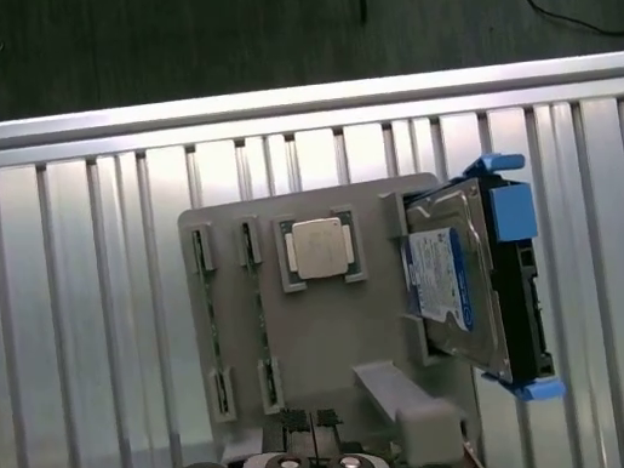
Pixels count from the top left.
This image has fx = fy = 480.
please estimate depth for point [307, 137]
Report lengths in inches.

It's about 15.3 in away.

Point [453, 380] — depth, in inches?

Looks like 15.0 in.

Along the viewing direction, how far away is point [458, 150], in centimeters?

The depth is 39.8 cm.

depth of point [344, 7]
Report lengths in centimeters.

I'd estimate 129.0 cm.

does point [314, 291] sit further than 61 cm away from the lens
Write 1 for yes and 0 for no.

0

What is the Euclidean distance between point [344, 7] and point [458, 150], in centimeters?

Approximately 104.1 cm.

